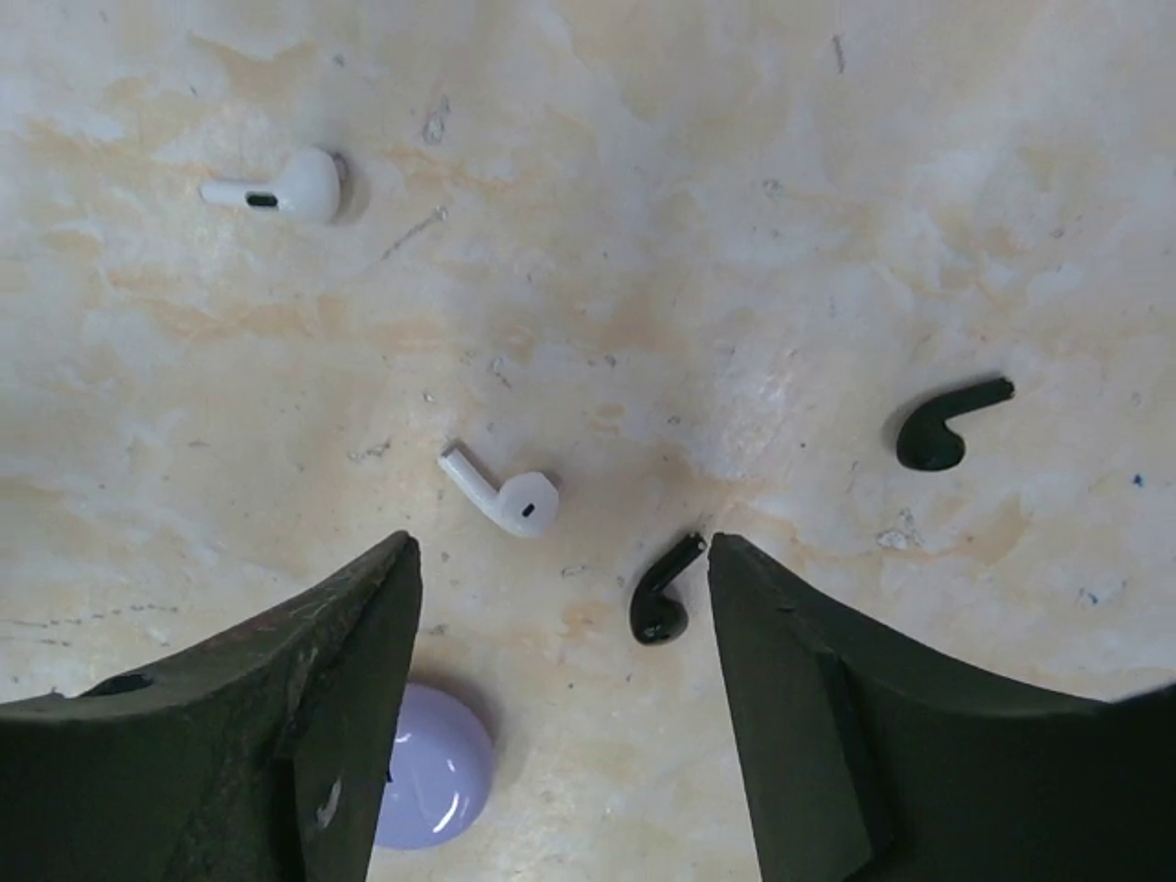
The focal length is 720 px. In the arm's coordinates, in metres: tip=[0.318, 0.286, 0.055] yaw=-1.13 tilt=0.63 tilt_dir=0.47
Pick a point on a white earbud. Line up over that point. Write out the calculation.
White earbud: pixel (524, 506)
Where the gripper would land: (575, 486)
Gap right in the image ≈ -0.013 m
Gap up in the image ≈ -0.004 m
Image right, in the arm's axes = (cos(yaw), sin(yaw)) = (cos(-1.13), sin(-1.13)) = (0.427, -0.904)
Image up, in the arm's axes = (-sin(yaw), cos(yaw)) = (0.904, 0.427)
Move = gap right * image right + gap up * image up = -0.013 * (0.427, -0.904) + (-0.004) * (0.904, 0.427) = (-0.009, 0.010) m
New position = tip + move = (0.318, 0.286) + (-0.009, 0.010) = (0.309, 0.296) m
Distance to move = sqrt((-0.009)^2 + 0.010^2) = 0.013 m
Lined up to begin with (within 0.02 m)? 0.013 < 0.02, so yes
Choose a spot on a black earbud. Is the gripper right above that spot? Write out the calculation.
Black earbud: pixel (658, 620)
Where the gripper would land: (575, 486)
Gap right in the image ≈ 0.022 m
Gap up in the image ≈ -0.035 m
Image right, in the arm's axes = (cos(yaw), sin(yaw)) = (cos(-1.13), sin(-1.13)) = (0.427, -0.904)
Image up, in the arm's axes = (-sin(yaw), cos(yaw)) = (0.904, 0.427)
Move = gap right * image right + gap up * image up = 0.022 * (0.427, -0.904) + (-0.035) * (0.904, 0.427) = (-0.022, -0.035) m
New position = tip + move = (0.318, 0.286) + (-0.022, -0.035) = (0.296, 0.251) m
Distance to move = sqrt((-0.022)^2 + (-0.035)^2) = 0.041 m
Lined up (within 0.02 m)? 0.041 >= 0.02, so no
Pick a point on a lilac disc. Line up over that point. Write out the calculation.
Lilac disc: pixel (443, 752)
Where the gripper would land: (575, 486)
Gap right in the image ≈ -0.035 m
Gap up in the image ≈ -0.070 m
Image right, in the arm's axes = (cos(yaw), sin(yaw)) = (cos(-1.13), sin(-1.13)) = (0.427, -0.904)
Image up, in the arm's axes = (-sin(yaw), cos(yaw)) = (0.904, 0.427)
Move = gap right * image right + gap up * image up = -0.035 * (0.427, -0.904) + (-0.070) * (0.904, 0.427) = (-0.078, 0.002) m
New position = tip + move = (0.318, 0.286) + (-0.078, 0.002) = (0.240, 0.288) m
Distance to move = sqrt((-0.078)^2 + 0.002^2) = 0.078 m
Lined up to begin with (within 0.02 m)? 0.078 >= 0.02, so no
